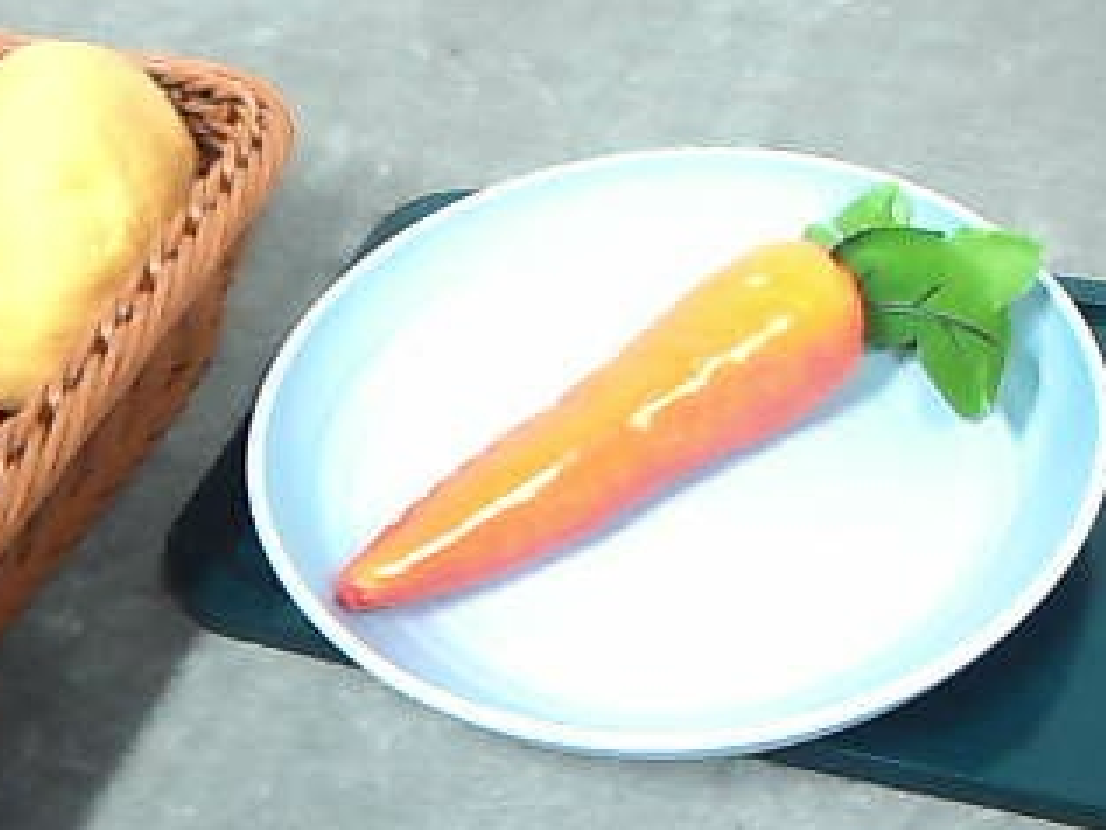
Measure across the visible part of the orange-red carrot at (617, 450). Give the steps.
Real span ≈ 12.6 cm
Opposite edges: (417, 601), (853, 273)
Span in pixels = √((853 - 417)² + (601 - 273)²) = 546 px
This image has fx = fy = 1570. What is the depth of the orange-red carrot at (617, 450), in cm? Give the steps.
Distance from the camera = focal length · real span / span in pixels = 1570 · 12.6 / 546 = 36.2 cm
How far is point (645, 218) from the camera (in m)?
0.417
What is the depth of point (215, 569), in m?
0.373
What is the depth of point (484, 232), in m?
0.413
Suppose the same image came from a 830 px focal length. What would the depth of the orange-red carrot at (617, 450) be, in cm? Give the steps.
Distance from the camera = focal length · real span / span in pixels = 830 · 12.6 / 546 = 19.2 cm
